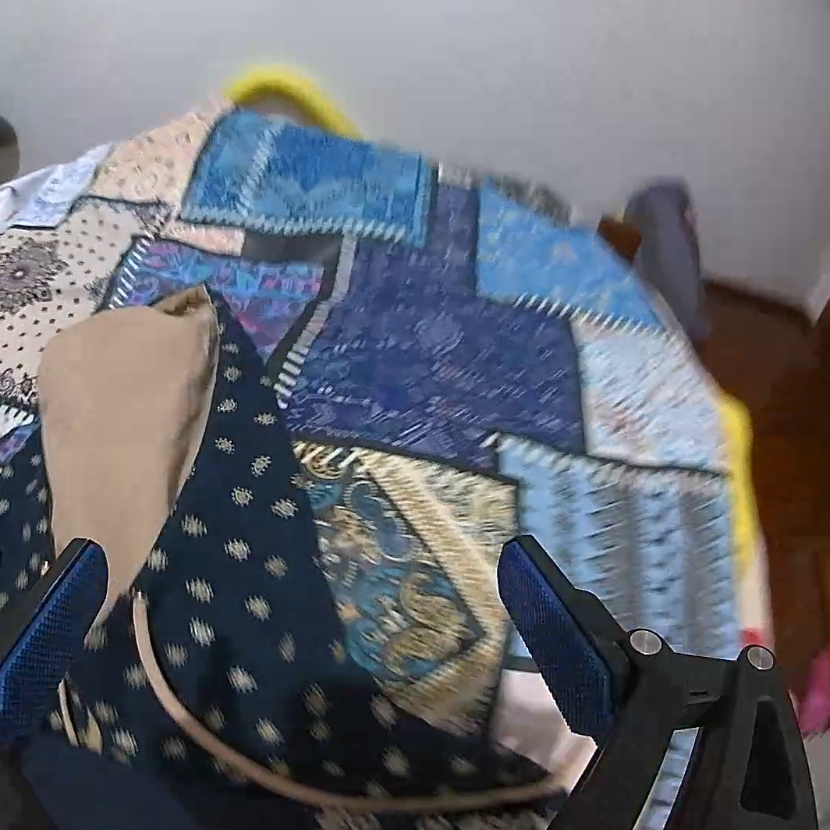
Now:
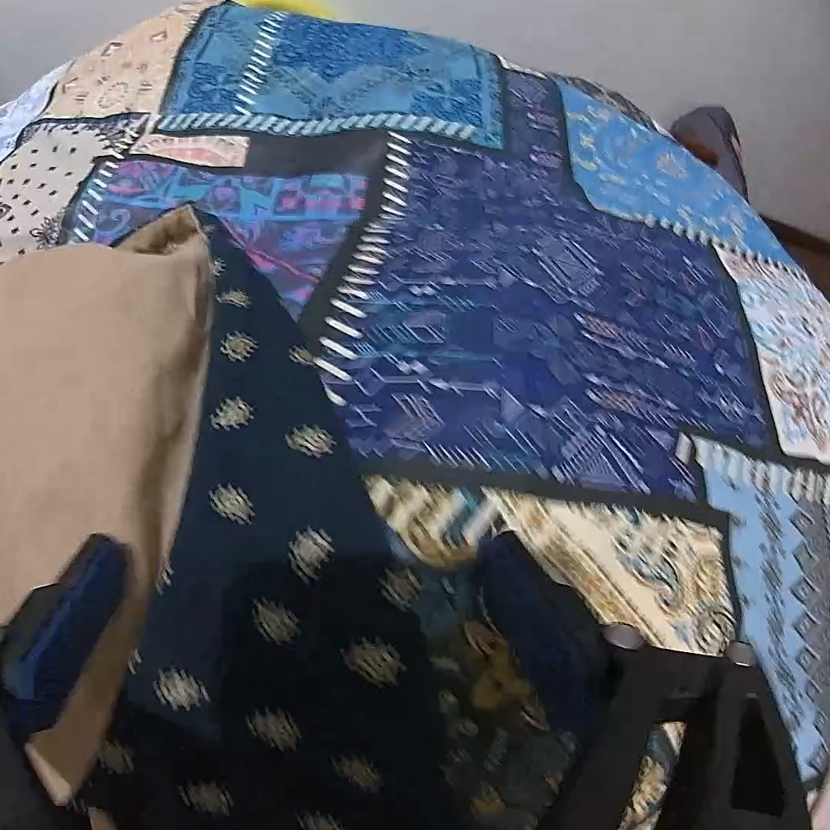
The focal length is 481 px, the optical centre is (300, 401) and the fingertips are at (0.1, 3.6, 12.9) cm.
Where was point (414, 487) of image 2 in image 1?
[316, 445]
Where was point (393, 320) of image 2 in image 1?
[319, 365]
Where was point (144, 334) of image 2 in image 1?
[181, 365]
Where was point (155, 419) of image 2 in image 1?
[186, 408]
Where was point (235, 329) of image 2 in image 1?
[231, 365]
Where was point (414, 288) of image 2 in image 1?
[335, 348]
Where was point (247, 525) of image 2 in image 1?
[231, 454]
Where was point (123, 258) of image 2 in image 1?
[161, 319]
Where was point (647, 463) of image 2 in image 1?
[458, 445]
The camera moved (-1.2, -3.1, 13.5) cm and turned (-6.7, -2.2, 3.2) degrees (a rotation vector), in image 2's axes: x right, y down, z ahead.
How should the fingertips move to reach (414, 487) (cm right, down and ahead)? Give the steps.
Match in image 1: (316, 445)
Lens distortion: small
Without the rotation = (316, 445) rotated by (6.7, 2.2, -3.2) degrees = (335, 387)
Shift in y = 387 − 487 = -100 px
Pixels from centre = 387 − 401 = -14 px
Depth = (focal length × move down − pixels from centre × move ahead) ÷ shift = (481 × (-3.1) − (-14) × 13.5) ÷ (-100) = (-1491.1 − (-189)) ÷ (-100) = -1302.1 ÷ (-100) = 13.0 cm
Right of the camera = (x − centre x) × depth ÷ focal length = (414 − 300) × 13.0 ÷ 481 = 3.1 cm
Down from the camera = (y − centre y) × depth ÷ focal length = (487 − 401) × 13.0 ÷ 481 = 2.3 cm
From the fingertips = (right, down, depth) − fingertips = (3.1, 2.3, 13.0) − (0.1, 3.6, 12.9) = (3.0, -1.3, 0.1) cm
Would closing now pinch that exact spot? maybe
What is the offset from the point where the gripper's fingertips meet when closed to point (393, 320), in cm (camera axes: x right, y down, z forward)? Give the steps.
Match in image 1: (319, 365)
Lens distortion: small
Without the rotation = (319, 365) rotated by (6.7, 2.2, -3.2) degrees = (334, 306)
Shift in x = 334 − 393 = -59 px
Pixels from centre = 334 − 300 = 34 px
Depth = (focal length × move right − pixels from centre × move ahead) ÷ shift = (481 × (-1.2) − 34 × 13.5) ÷ (-59) = (-577.2 − 459) ÷ (-59) = -1036.2 ÷ (-59) = 17.6 cm
Right of the camera ≈ 3.5 cm
Down from the camera ≈ -3.1 cm
From the fingertips = (right, down, depth) − fingertips = (3.5, -3.1, 17.6) − (0.1, 3.6, 12.9) = (3.4, -6.7, 4.7) cm
Would closing now pinch that exact spot? no
